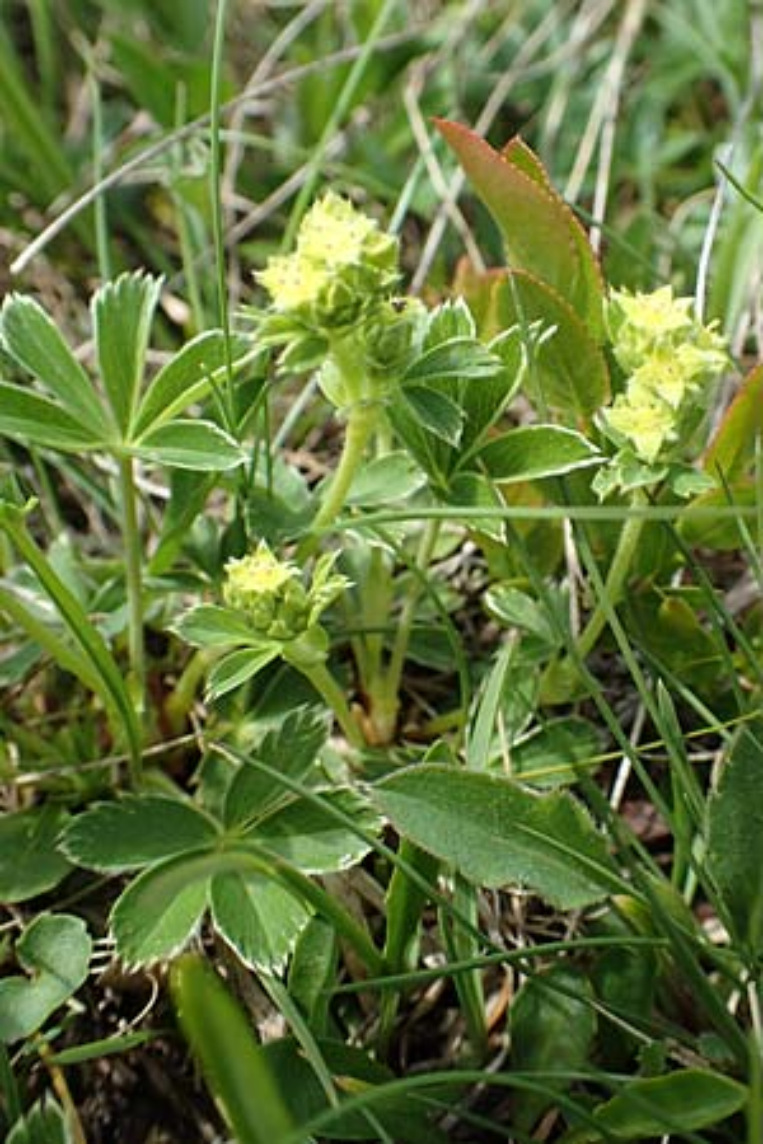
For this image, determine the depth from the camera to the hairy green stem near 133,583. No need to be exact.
About 20 cm.
